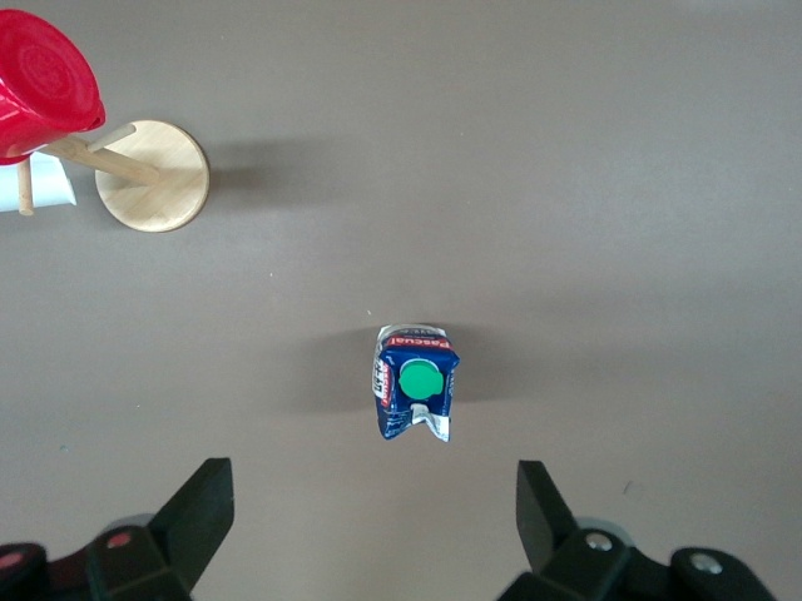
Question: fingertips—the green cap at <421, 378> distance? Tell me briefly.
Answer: Straight-line range from the fingertips to the green cap at <421, 378>: 23.2 cm.

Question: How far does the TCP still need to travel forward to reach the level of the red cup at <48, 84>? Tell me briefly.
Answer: The axial distance from the jaws to the red cup at <48, 84> is 13.4 cm.

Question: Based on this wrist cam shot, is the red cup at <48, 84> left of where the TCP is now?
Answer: yes

